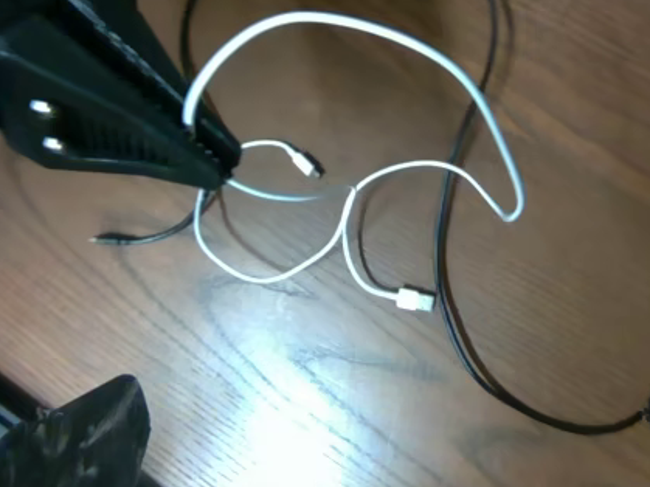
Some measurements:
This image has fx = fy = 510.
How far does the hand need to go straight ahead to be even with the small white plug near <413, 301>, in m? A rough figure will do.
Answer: 0.25 meters.
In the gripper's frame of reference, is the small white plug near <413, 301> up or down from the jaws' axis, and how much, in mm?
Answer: 126 millimeters down.
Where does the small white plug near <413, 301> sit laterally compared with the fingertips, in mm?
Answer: 18 millimeters to the right.
